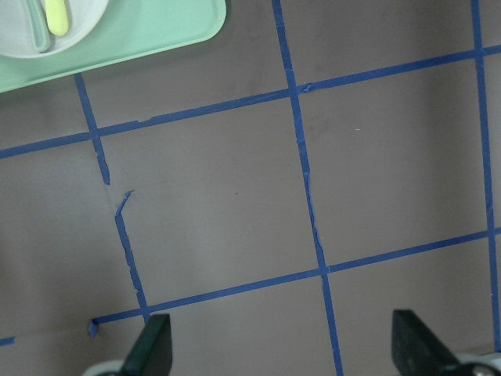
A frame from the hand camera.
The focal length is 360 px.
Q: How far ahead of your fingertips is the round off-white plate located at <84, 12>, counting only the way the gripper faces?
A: I'd say 266 millimetres.
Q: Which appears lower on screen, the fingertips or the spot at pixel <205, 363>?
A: In the picture, the spot at pixel <205, 363> appears lower than the fingertips.
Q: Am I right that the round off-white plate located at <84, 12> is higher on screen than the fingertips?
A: Yes.
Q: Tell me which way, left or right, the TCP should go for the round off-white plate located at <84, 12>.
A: Left, I think.
